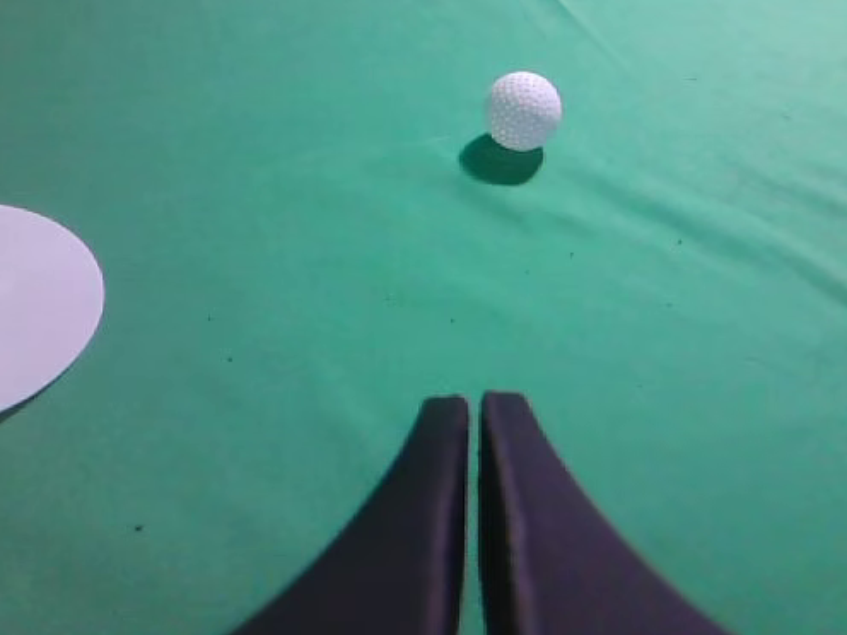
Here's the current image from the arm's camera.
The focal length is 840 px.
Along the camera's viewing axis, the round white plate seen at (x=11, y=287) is 0.344 m out.
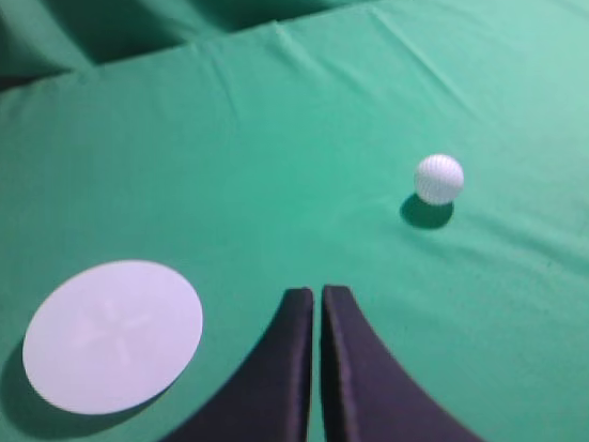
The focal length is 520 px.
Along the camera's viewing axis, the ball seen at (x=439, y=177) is 0.416 m out.
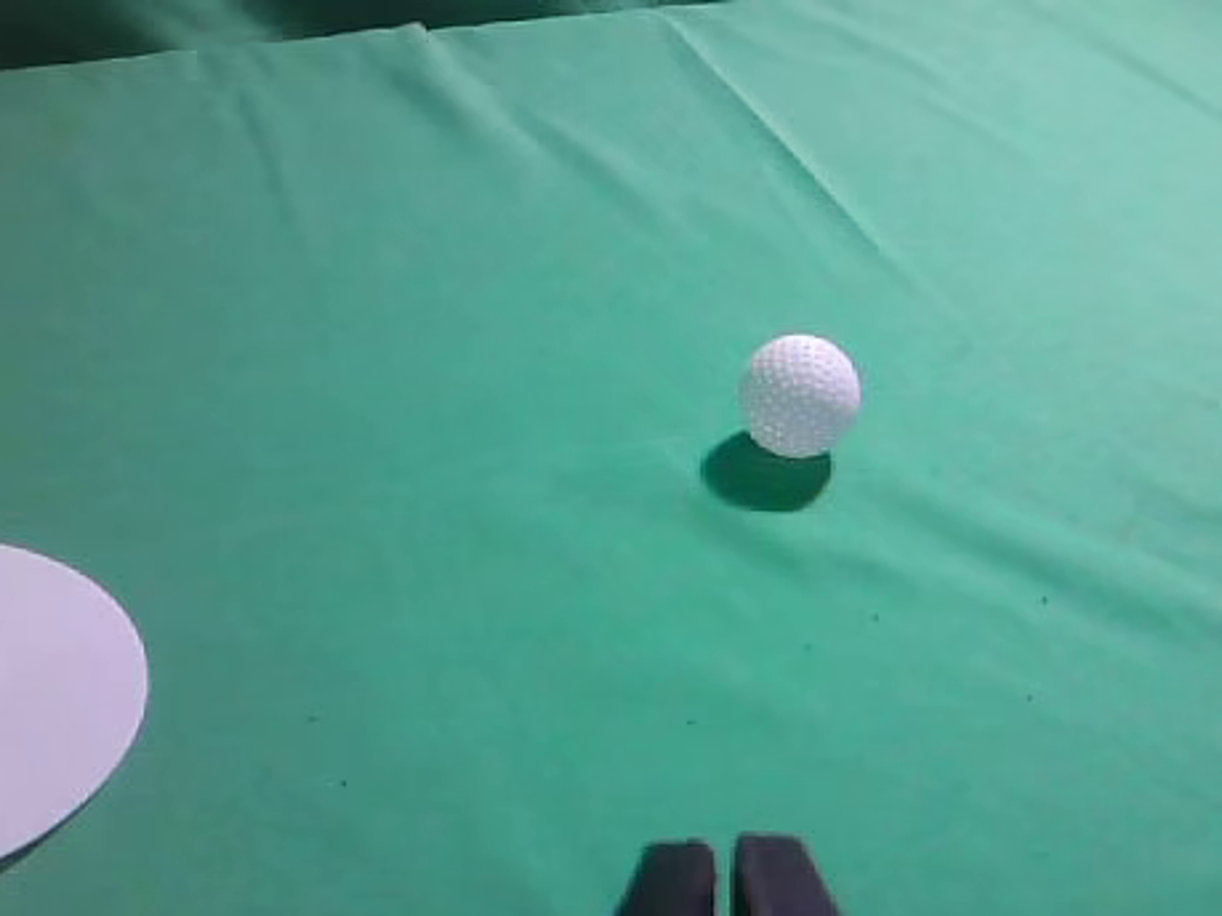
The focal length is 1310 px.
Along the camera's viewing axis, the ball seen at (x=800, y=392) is 0.412 m out.
